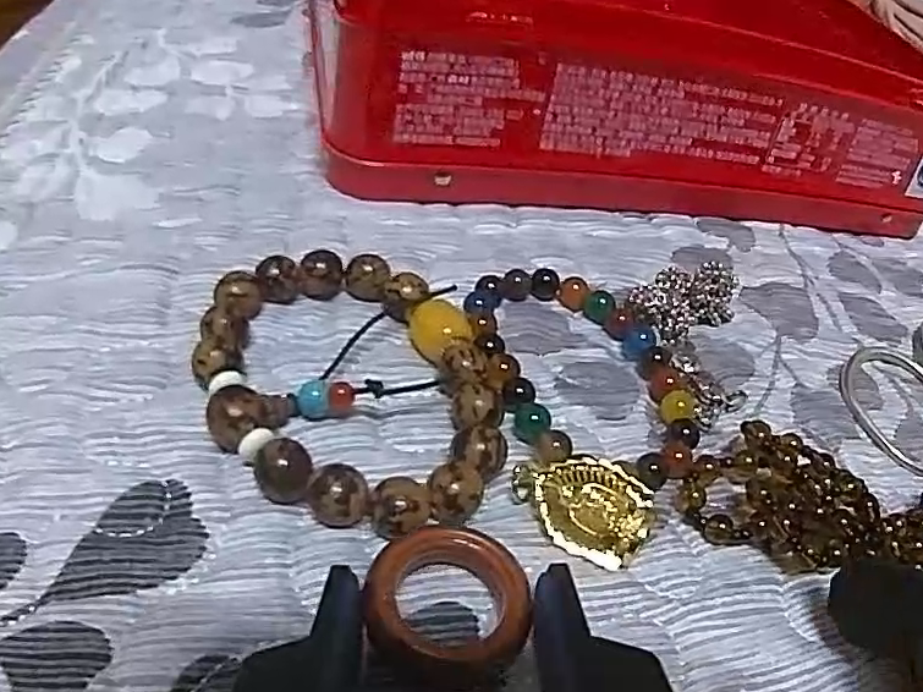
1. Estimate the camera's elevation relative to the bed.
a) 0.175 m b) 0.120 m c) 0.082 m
b
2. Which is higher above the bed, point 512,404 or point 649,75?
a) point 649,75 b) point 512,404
a
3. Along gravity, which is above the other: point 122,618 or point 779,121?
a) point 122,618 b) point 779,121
b
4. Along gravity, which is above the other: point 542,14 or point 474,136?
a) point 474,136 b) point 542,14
b
